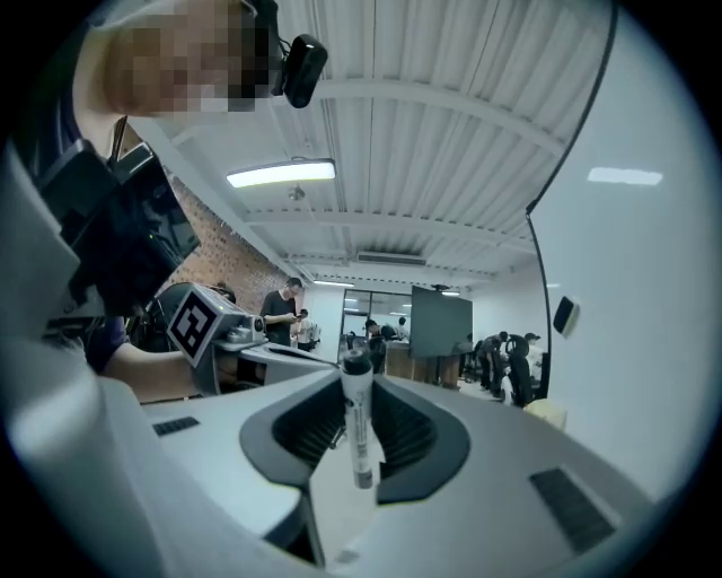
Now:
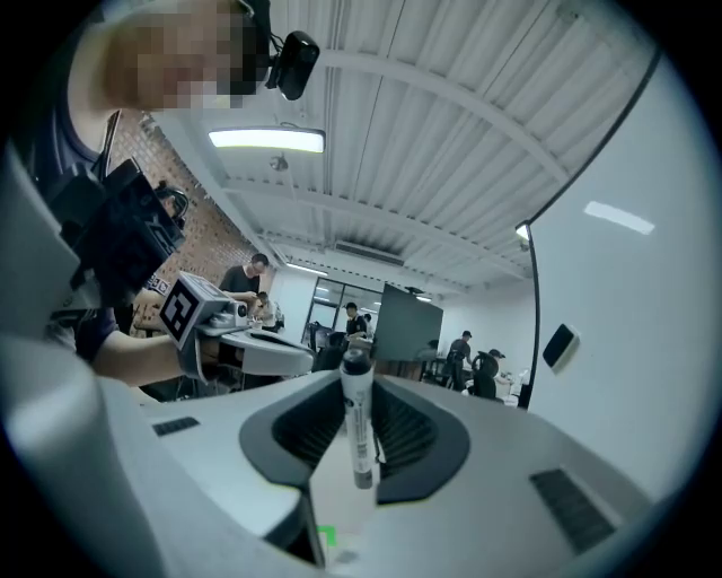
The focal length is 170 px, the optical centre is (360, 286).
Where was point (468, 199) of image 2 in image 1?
[476, 190]
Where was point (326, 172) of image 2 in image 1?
[339, 192]
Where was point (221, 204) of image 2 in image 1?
[247, 237]
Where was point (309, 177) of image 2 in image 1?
[324, 199]
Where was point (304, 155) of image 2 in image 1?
[317, 182]
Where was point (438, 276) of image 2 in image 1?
[462, 268]
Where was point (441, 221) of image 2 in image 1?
[454, 216]
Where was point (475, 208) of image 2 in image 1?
[484, 197]
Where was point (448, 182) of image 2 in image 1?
[453, 179]
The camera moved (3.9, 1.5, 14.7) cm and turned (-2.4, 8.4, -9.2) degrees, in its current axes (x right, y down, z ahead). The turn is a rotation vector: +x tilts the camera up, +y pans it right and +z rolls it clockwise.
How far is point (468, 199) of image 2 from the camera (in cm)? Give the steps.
Match in image 1: (476, 190)
Lens distortion: too large to triangulate
Depth ≈ 175.8 cm
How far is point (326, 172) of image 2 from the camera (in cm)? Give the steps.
Match in image 1: (339, 192)
Lens distortion: too large to triangulate
Depth ≈ 186.3 cm
